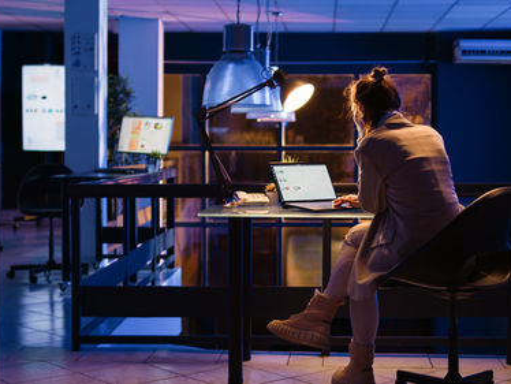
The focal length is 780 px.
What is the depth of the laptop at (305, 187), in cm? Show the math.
Edge pixels: (270, 164), (351, 207)
Physical size ≈ 44.7 cm
Size in pixels = √((351 − 270)² + (207 − 164)²) = 92 px
Depth = focal length × physical size ÷ size in pixels = 780 × 44.7 ÷ 92 = 379.0 cm
